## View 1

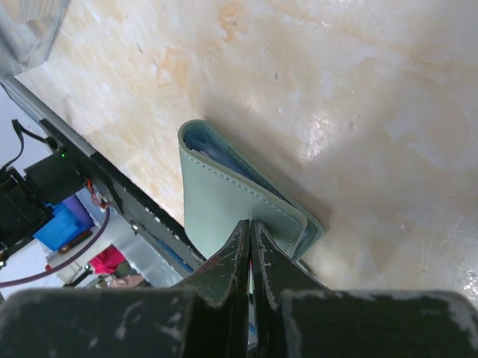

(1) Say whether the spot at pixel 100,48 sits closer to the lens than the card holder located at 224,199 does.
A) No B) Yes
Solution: A
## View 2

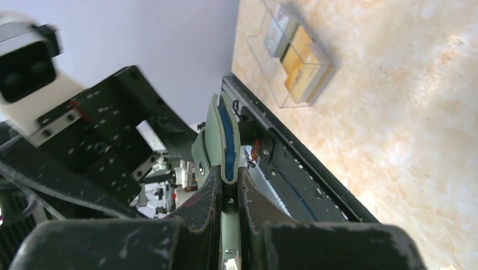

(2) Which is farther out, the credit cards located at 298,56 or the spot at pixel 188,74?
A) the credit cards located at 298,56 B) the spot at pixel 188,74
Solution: B
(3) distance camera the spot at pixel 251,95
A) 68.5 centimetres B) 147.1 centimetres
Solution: A
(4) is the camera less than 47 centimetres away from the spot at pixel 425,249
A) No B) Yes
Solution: B
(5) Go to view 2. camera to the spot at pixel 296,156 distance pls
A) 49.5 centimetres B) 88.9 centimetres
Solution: A
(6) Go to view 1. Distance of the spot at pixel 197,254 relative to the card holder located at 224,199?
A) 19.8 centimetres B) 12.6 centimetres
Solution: A
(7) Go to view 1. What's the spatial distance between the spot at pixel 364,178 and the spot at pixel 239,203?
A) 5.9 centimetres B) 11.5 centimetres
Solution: A
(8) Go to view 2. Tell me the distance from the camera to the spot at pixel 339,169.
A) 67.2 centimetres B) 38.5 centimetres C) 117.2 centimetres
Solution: B
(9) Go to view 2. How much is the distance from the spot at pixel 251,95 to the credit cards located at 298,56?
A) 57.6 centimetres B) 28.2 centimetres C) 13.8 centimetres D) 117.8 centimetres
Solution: B
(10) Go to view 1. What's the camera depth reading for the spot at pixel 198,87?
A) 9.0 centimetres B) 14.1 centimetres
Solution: B
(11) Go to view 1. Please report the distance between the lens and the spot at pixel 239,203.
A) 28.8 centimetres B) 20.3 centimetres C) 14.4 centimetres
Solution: C
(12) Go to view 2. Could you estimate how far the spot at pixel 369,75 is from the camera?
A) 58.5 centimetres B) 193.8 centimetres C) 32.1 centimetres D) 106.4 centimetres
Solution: C
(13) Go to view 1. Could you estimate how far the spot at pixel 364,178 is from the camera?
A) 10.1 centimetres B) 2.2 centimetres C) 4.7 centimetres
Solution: A
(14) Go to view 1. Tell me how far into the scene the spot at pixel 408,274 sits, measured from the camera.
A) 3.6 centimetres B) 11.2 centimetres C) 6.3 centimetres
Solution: B
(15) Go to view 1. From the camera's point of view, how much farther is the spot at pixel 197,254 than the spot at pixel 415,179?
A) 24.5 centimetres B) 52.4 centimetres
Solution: A
